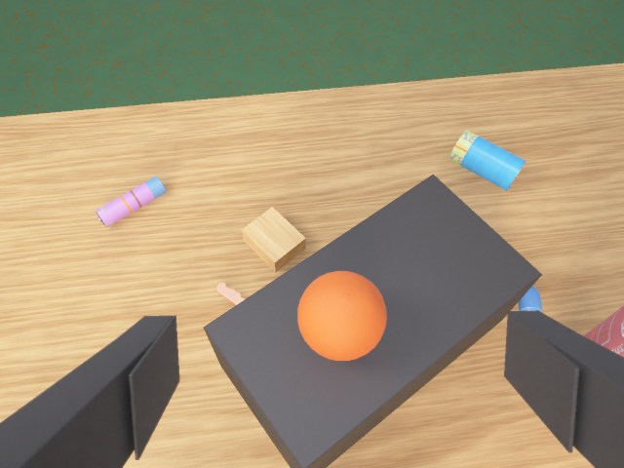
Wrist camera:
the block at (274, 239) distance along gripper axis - 218 millimeters
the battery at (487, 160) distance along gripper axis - 254 millimeters
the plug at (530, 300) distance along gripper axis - 190 millimeters
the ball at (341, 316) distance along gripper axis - 82 millimeters
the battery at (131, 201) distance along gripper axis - 241 millimeters
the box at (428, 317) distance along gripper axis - 124 millimeters
